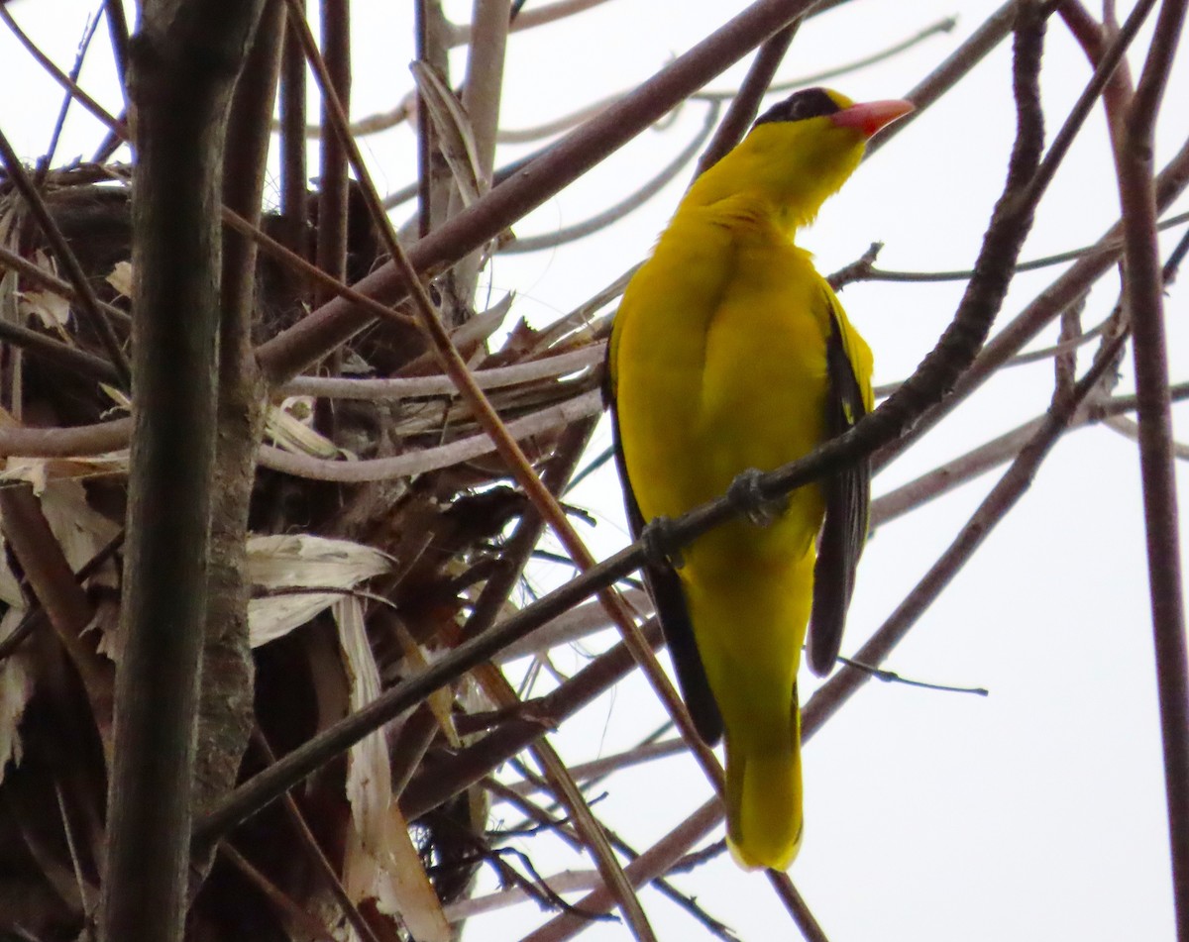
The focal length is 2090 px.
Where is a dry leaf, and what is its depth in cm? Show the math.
Location: (301, 575)
Edge pixels: (248, 604), (371, 547)
Apparent size = sqrt((371 - 248)^2 + (604 - 547)^2) = 136 px
Actual size: about 3.9 cm
Depth = focal length * actual size / apparent size = 2090 * 3.9 / 136 = 59.9 cm
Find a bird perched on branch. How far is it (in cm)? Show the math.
Location: (732, 415)
Edge pixels: (738, 861), (768, 112)
Apparent size = sqrt((768 - 738)^2 + (861 - 112)^2) = 750 px
Actual size: about 24.7 cm
Depth = focal length * actual size / apparent size = 2090 * 24.7 / 750 = 68.8 cm
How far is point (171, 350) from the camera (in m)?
0.449
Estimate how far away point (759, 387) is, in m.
0.664
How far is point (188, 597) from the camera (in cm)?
46.1
